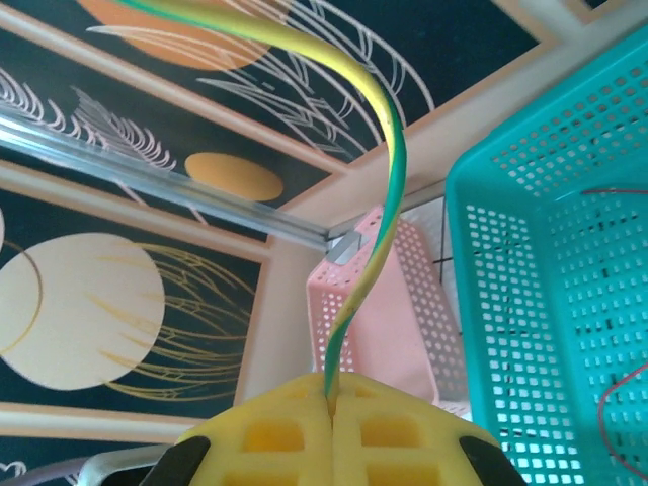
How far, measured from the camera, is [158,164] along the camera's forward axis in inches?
27.87

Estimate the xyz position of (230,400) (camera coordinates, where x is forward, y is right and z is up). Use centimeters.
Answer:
(74.1, -17.4, -28.5)

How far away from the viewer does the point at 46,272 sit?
634 mm

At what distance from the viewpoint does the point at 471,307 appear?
0.357m

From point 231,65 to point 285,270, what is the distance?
47.8cm

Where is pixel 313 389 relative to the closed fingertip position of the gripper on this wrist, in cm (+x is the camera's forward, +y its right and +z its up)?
(-1.3, -0.4, 0.6)

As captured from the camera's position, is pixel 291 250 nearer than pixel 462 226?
No

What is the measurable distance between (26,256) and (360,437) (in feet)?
2.406

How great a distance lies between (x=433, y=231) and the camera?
0.576 meters

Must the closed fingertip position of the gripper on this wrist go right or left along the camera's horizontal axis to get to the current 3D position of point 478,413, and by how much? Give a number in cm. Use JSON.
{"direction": "right", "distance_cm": 12.2}

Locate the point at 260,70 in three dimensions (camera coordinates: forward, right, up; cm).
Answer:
(45.0, -7.1, 20.0)

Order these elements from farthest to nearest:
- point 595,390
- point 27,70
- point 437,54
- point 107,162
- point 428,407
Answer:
point 107,162
point 27,70
point 437,54
point 595,390
point 428,407

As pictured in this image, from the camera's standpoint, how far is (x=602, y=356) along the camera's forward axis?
0.346 m

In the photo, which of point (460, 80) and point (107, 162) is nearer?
point (460, 80)

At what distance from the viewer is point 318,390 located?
80 mm

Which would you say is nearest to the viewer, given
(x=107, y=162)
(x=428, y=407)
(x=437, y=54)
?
(x=428, y=407)

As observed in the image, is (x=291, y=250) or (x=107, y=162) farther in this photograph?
(x=291, y=250)

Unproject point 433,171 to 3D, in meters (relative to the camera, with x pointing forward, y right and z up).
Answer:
(0.593, 0.164, 0.112)

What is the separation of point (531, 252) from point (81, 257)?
2.196 feet

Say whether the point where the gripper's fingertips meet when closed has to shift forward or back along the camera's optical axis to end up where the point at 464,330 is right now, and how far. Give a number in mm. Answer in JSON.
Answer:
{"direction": "forward", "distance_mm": 260}

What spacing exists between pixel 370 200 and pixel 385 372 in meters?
0.301

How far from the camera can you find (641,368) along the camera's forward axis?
31.7 cm

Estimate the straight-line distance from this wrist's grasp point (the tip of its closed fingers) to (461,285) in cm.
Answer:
30.5

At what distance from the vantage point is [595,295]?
1.194 feet

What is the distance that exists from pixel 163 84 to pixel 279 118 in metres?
0.150

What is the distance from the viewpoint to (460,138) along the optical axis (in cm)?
50.9

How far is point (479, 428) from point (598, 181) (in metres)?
0.416
